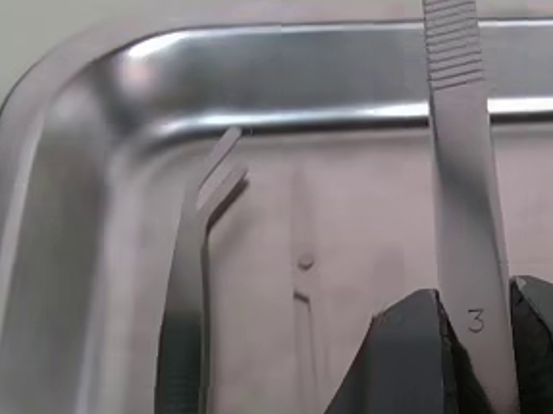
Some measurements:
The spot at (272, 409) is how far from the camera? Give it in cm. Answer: 15.8cm
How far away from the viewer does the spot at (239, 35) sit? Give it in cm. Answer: 19.8cm
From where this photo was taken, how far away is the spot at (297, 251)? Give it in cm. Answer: 18.7cm
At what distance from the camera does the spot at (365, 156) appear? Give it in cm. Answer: 20.4cm
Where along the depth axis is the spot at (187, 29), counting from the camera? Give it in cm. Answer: 19.7cm
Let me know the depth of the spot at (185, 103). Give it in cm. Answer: 20.2cm
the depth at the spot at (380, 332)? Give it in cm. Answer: 7.9cm
